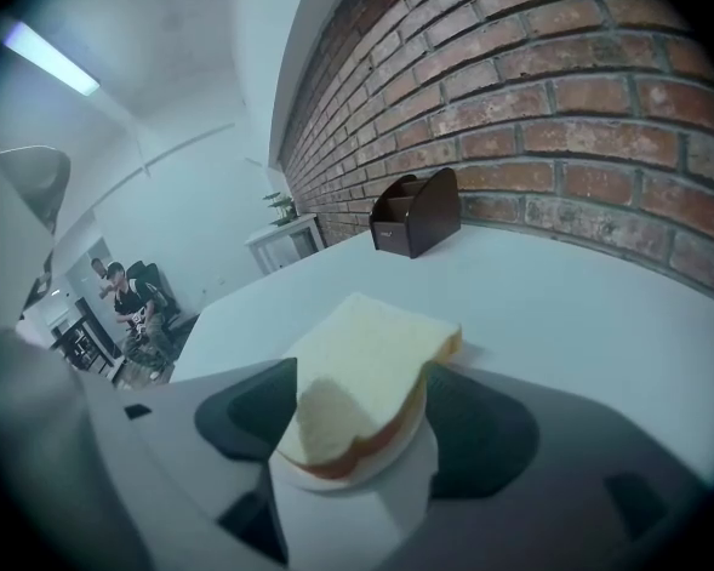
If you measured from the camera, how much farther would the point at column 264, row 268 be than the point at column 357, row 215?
59.2 cm
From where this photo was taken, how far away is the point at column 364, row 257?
35.4 cm
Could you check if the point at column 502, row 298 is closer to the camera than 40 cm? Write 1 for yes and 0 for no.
1
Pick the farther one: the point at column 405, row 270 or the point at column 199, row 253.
the point at column 199, row 253
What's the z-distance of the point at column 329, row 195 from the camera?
99.1 cm
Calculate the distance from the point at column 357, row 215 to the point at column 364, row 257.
51.8 cm
